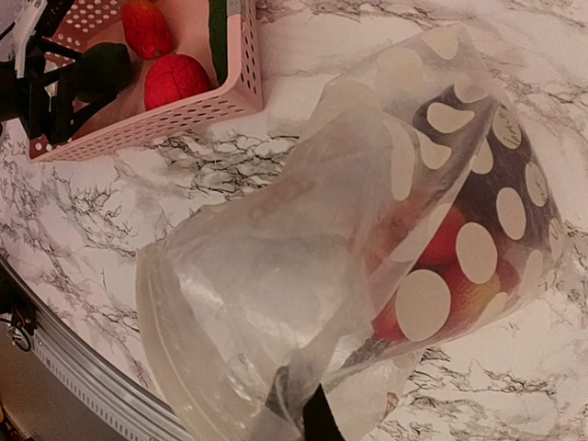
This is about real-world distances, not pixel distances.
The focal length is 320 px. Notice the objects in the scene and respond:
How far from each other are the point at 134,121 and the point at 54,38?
25.8 cm

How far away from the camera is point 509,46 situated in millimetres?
214

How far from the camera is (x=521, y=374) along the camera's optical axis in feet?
0.73

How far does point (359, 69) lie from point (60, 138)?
283 mm

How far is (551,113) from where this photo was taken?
207 mm

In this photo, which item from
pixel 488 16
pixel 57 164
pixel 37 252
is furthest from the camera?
pixel 37 252

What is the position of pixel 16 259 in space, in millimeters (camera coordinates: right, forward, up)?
(-502, 436, -77)

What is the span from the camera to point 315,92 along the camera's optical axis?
0.886 ft

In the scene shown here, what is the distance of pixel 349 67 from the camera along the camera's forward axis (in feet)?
0.85

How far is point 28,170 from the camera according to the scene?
41.2 cm

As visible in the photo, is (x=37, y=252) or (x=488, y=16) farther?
(x=37, y=252)

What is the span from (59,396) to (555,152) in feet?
2.63

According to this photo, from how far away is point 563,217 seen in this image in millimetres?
209

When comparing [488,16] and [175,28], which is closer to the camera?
[488,16]

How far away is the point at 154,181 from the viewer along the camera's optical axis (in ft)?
1.06

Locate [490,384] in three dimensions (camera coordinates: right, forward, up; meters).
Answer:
(0.195, 0.231, -0.159)

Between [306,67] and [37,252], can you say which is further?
[37,252]

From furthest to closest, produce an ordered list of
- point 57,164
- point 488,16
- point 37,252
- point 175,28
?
point 37,252 > point 57,164 > point 175,28 > point 488,16

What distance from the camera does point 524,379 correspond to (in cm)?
22.1

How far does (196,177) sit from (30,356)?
1.771ft

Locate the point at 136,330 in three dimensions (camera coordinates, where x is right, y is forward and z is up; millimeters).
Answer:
(-183, 342, -137)

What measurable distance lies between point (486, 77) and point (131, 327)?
1.529 ft

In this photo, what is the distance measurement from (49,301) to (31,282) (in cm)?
6.4
